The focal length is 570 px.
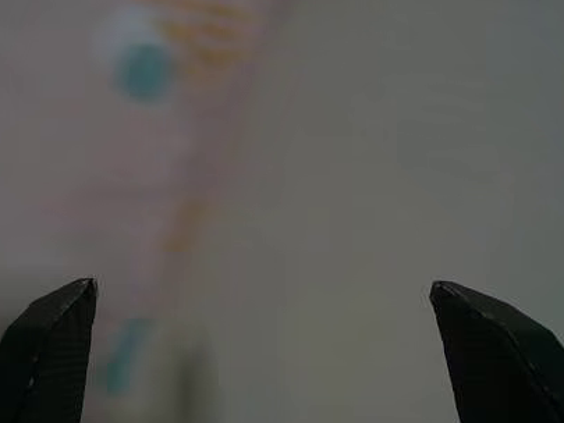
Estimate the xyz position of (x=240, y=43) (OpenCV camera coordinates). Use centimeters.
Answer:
(-2.0, -7.6, 25.7)

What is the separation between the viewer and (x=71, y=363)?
0.092 meters

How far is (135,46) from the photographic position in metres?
0.228

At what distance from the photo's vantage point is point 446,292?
113mm

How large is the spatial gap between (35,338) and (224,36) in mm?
196

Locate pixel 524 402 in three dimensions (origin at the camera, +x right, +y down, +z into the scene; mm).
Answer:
(34, 27, 83)

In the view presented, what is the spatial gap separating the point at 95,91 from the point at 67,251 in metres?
0.067

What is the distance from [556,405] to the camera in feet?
0.253

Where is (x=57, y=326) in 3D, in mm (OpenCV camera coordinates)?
(-36, 19, 87)

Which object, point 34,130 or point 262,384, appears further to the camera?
point 262,384

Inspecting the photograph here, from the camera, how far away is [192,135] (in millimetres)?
232

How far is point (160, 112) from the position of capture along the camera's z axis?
0.223 m

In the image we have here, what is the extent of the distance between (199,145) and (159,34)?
51mm

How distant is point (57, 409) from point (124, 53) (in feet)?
0.568

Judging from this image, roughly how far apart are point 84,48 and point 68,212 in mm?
73

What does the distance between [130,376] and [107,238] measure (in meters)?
0.049

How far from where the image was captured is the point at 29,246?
17.5 cm

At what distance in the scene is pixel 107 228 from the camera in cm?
19.3

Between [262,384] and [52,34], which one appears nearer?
[52,34]

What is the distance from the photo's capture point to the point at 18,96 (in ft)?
0.654
